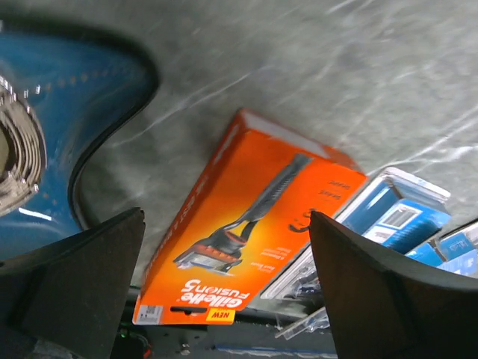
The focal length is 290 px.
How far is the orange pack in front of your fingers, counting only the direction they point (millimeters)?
22 mm from the fingertips.
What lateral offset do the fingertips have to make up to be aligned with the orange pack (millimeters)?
About 6 mm to the right.
